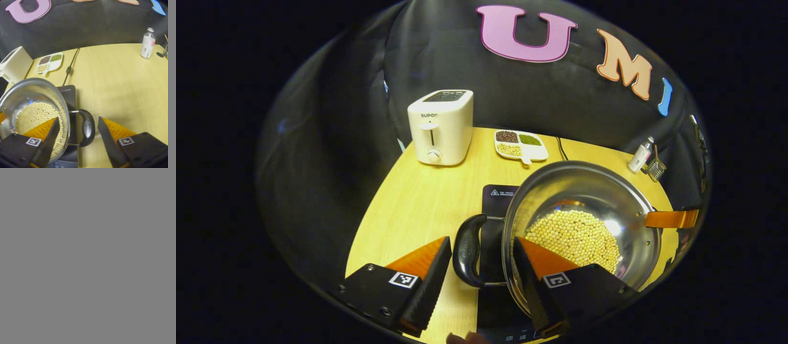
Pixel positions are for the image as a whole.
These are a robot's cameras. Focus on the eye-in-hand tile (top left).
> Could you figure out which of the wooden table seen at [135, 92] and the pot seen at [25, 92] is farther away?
The wooden table.
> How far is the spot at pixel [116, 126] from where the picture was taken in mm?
~111 millimeters.
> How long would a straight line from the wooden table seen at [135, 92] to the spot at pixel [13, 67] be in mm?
~567 millimeters.
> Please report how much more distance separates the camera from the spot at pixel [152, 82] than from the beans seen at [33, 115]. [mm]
~57 millimeters.
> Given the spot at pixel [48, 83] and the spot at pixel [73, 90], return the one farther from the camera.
The spot at pixel [73, 90].
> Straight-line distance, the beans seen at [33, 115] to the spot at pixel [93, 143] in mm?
~207 millimeters.
